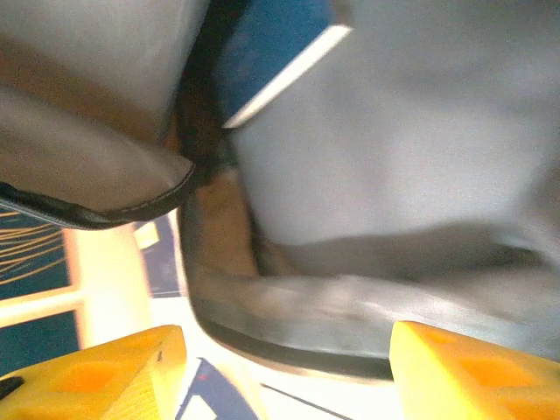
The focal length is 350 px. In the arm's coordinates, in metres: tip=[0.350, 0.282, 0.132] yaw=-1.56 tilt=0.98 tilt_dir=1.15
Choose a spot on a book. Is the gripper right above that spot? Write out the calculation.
Book: pixel (278, 38)
Spot straight below the gripper: (483, 267)
Gap right in the picture ≈ -0.119 m
Gap up in the picture ≈ 0.132 m
Picture right, in the arm's axes = (cos(yaw), sin(yaw)) = (cos(-1.56), sin(-1.56)) = (0.011, -1.000)
Picture up, in the arm's axes = (-sin(yaw), cos(yaw)) = (1.000, 0.011)
Move = gap right * picture right + gap up * picture up = -0.119 * (0.011, -1.000) + 0.132 * (1.000, 0.011) = (0.131, 0.120) m
Target = tip + move = (0.350, 0.282) + (0.131, 0.120) = (0.481, 0.402) m
Length of the move = sqrt(0.131^2 + 0.120^2) = 0.178 m
Lined up (within 0.02 m)? 0.178 >= 0.02, so no
